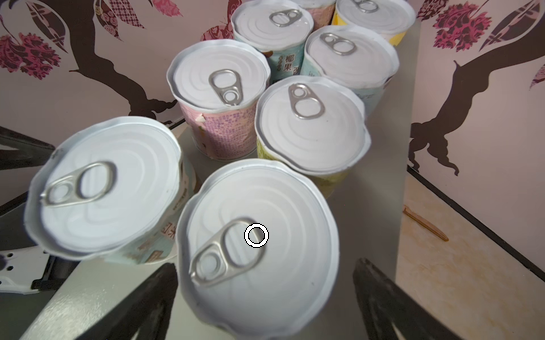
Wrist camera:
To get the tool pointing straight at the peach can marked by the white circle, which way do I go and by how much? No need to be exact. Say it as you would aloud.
Left: zero centimetres and up: two centimetres
